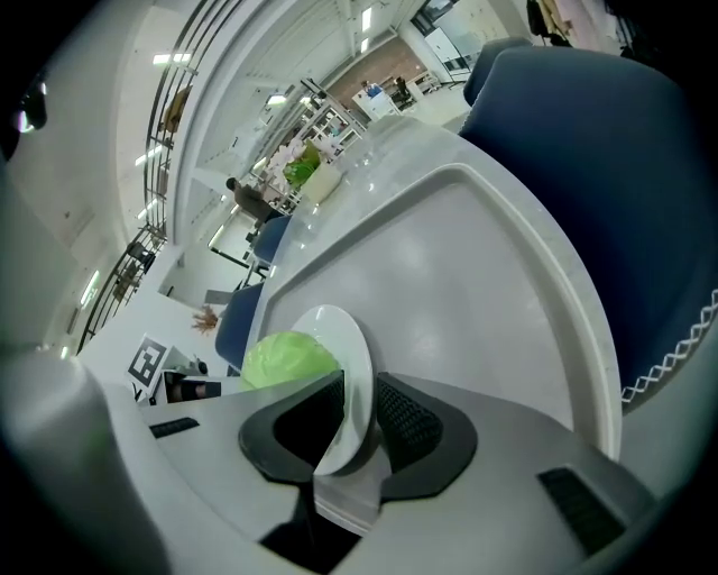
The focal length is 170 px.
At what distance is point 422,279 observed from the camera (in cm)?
11.8

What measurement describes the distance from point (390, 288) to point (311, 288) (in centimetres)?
14.7

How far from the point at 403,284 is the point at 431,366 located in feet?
0.21

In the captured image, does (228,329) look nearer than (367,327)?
No

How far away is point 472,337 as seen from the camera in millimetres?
78

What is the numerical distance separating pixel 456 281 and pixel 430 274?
0.070 ft

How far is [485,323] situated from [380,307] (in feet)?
0.26

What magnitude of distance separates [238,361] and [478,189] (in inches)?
29.16

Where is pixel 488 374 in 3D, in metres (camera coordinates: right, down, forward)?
(0.061, 0.038, 0.065)

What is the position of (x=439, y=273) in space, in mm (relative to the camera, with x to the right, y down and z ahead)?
(54, -14, 109)

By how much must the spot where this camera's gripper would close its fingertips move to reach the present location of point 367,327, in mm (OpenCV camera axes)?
(14, -25, 32)

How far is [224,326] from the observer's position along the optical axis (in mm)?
561

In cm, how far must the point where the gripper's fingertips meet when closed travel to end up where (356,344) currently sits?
2.3

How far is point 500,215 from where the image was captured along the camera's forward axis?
0.08 meters

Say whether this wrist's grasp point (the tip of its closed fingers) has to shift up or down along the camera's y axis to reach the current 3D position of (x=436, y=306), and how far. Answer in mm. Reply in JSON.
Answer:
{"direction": "up", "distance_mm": 45}

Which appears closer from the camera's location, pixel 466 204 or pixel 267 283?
pixel 466 204

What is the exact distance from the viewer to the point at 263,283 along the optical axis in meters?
0.70

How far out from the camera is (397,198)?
15.8 cm

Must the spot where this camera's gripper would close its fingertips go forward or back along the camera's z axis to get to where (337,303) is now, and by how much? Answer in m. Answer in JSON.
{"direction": "forward", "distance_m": 0.078}

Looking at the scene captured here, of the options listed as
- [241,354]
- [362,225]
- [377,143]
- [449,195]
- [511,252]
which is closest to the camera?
[511,252]

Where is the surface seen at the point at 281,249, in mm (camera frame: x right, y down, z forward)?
(-311, -173, 629)

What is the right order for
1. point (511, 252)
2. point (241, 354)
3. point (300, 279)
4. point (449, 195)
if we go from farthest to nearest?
point (241, 354) → point (300, 279) → point (449, 195) → point (511, 252)

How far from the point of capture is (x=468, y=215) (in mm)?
107

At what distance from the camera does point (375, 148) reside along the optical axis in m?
0.39

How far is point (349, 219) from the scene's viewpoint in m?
0.29

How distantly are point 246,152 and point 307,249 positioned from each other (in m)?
2.84
